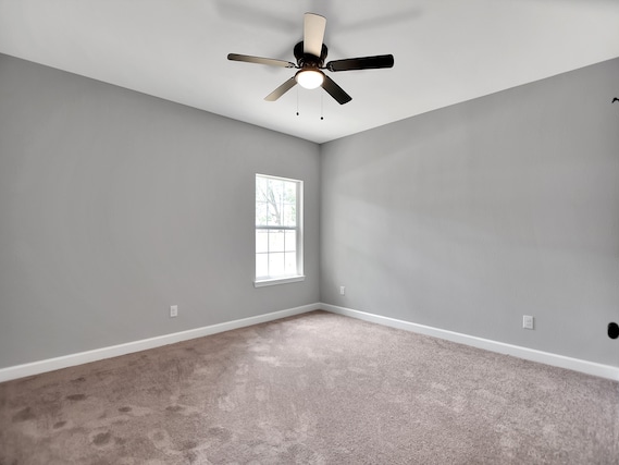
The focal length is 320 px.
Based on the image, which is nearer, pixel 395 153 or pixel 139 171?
pixel 139 171

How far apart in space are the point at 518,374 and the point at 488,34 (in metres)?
2.65

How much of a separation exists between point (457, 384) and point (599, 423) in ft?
2.71

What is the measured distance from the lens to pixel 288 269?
15.5 feet

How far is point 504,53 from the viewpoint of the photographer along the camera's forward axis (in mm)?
2472

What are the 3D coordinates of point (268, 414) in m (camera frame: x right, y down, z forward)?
(-0.27, 1.19, 2.08)

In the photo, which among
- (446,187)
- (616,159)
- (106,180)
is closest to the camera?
(616,159)

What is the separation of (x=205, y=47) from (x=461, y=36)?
6.18 feet

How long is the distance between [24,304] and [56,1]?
2236 millimetres

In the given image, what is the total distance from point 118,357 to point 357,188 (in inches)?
133

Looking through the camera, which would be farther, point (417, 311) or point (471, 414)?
point (417, 311)

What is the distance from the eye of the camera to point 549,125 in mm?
2857

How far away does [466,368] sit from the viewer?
278 centimetres

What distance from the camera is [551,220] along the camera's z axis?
285cm

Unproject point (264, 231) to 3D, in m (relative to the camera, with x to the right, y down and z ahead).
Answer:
(-0.62, -0.01, 4.43)

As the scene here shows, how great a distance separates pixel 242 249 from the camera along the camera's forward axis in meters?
4.05

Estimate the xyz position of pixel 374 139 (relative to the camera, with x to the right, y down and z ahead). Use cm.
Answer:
(87, -123, 424)

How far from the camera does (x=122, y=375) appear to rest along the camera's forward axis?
263 centimetres

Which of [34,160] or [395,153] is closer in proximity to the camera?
[34,160]

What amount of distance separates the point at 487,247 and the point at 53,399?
12.7 feet

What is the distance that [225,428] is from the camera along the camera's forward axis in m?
1.93

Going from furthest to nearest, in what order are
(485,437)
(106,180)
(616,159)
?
1. (106,180)
2. (616,159)
3. (485,437)

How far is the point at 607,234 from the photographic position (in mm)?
2579
